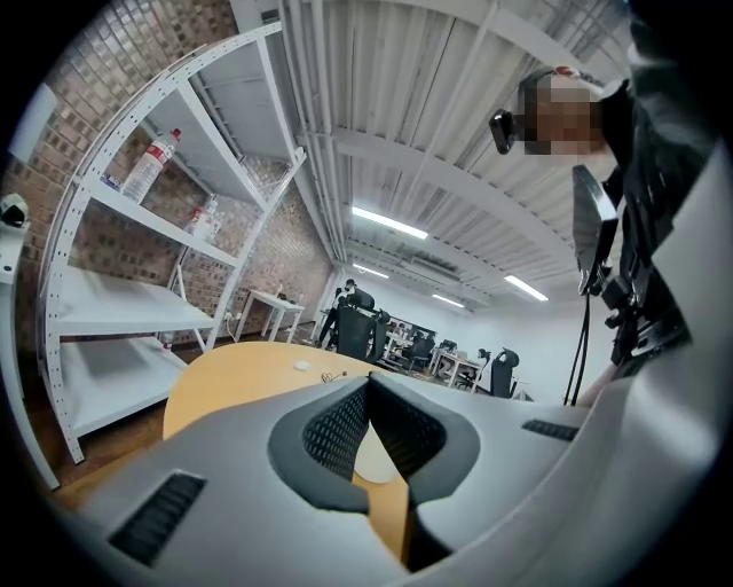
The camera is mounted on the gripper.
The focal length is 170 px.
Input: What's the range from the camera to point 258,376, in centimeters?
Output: Estimated at 37.4cm.
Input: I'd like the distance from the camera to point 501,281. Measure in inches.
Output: About 124.8in from the camera.
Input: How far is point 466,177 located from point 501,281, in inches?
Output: Roughly 101.9in.
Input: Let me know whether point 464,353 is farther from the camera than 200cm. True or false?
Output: True
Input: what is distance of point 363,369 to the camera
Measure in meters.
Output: 0.798m, roughly.
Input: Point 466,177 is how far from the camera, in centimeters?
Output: 156.7cm or so.
